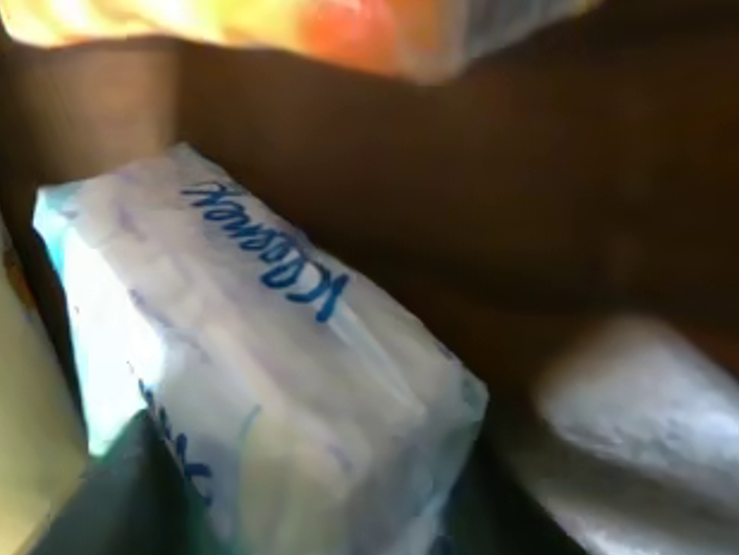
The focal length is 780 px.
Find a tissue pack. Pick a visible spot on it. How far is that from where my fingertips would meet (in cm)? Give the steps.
Where the fingertips would meet: at (271, 463), depth: about 9.5 cm
Tissue pack: at (259, 386), depth: about 7.5 cm
Forward = object depth - fingertip depth = 7.5 - 9.5 = -2.0 cm
Right of the fingertips: about -0.1 cm
Down from the fingertips: about -1.5 cm
Total distance = sqrt(forward^2 + right^2 + down^2) = sqrt((-2.0)^2 + (-0.1)^2 + (-1.5)^2) = 2.5 cm
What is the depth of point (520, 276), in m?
0.081
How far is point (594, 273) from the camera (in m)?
0.076
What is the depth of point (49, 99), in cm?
12.6
